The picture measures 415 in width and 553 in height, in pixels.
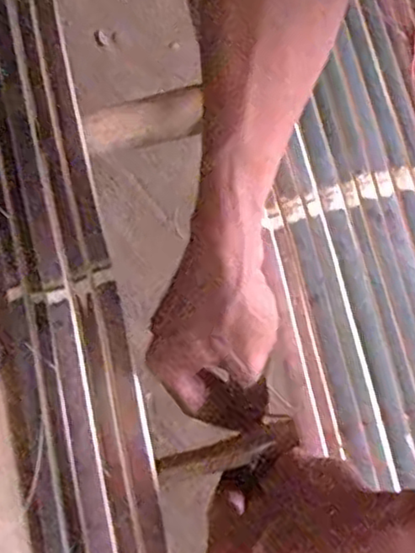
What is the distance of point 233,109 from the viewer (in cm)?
33.0

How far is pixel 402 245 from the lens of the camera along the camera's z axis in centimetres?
42.1

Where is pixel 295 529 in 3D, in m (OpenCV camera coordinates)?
(0.044, 0.122, 0.340)

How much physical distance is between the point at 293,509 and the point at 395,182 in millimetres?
209

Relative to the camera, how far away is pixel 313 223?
1.375 feet

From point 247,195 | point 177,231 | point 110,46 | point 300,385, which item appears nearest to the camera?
point 247,195

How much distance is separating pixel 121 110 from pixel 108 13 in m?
0.445

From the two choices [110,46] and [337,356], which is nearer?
[337,356]

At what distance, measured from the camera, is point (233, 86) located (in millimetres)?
325

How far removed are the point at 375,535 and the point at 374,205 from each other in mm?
200

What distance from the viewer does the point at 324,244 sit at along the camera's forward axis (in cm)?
41.8

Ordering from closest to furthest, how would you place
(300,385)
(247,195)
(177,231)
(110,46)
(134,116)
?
(247,195) < (300,385) < (134,116) < (177,231) < (110,46)

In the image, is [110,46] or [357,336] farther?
[110,46]

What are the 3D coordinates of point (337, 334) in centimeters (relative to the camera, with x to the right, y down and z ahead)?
(8.2, 3.5, 41.5)

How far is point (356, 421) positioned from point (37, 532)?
0.650ft

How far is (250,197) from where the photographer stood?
0.352 meters

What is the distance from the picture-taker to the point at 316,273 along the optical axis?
0.417 metres

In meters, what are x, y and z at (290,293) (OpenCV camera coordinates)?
(0.053, 0.010, 0.417)

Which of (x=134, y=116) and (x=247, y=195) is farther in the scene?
(x=134, y=116)

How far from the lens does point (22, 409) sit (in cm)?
42.1

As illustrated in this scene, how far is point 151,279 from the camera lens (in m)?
0.704

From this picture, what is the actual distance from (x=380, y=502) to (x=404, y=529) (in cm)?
1.7

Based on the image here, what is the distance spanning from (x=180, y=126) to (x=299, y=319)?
0.156 m
